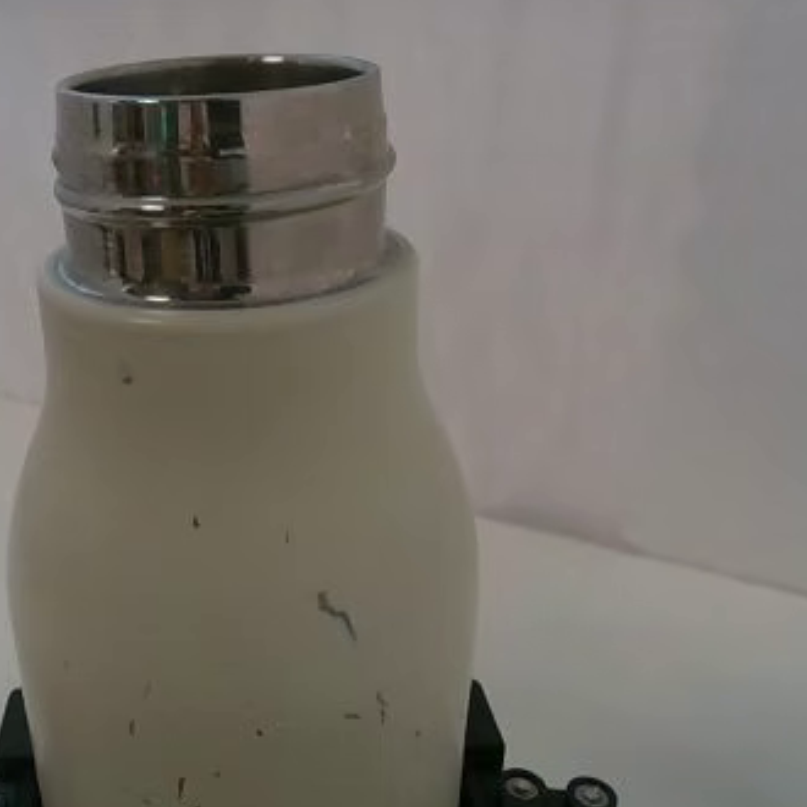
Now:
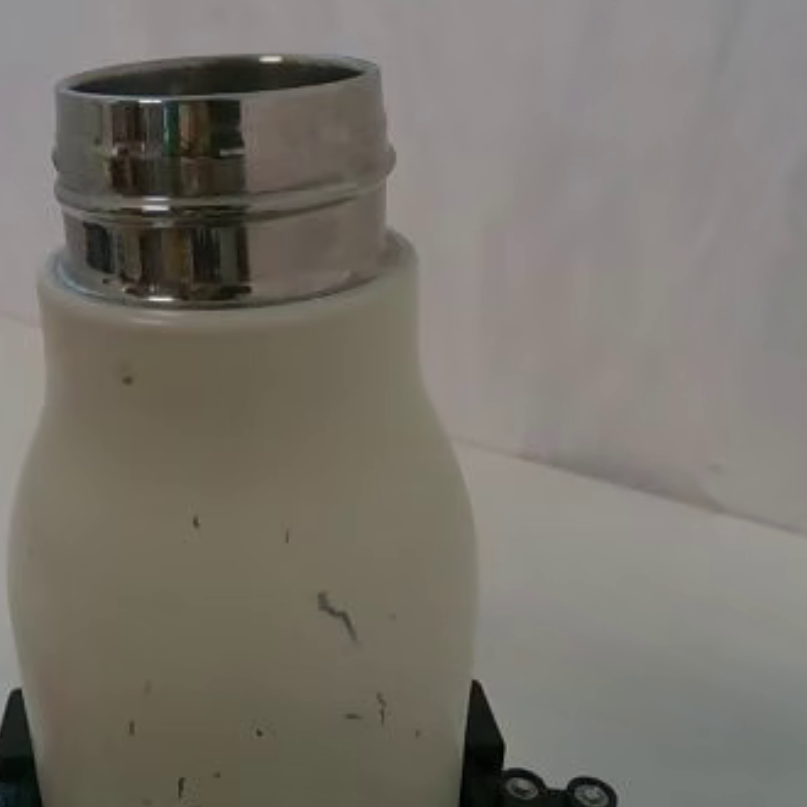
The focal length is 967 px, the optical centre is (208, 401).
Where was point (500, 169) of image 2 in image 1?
[420, 244]
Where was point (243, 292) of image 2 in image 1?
moved
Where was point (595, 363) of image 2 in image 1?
[517, 420]
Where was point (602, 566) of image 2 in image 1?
[529, 612]
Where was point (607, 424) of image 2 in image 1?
[533, 477]
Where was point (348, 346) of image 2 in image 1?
moved
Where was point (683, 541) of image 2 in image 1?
[605, 586]
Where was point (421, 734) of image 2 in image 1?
on the gripper
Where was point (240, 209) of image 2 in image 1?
moved
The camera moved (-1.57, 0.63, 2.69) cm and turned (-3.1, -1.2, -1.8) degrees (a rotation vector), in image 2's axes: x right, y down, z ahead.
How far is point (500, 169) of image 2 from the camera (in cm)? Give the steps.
Same point in image 1: (420, 244)
Lens distortion: small
Corrected for the turn = (420, 244) rotated by (3.1, 1.2, 1.8) degrees = (449, 196)
Disparity in x = 449 − 500 = -51 px
Pixels from centre = 449 − 208 = 241 px
Depth = (focal length × move right − pixels from centre × move ahead) ÷ disparity = (967 × (-1.57) − 241 × 2.69) ÷ (-51) = (-1518.19 − 648.29) ÷ (-51) = -2166.48 ÷ (-51) = 42.5 cm
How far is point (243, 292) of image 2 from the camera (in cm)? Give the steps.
Same point in image 1: it moved, so can't triangulate
Depth ≈ 10.6 cm
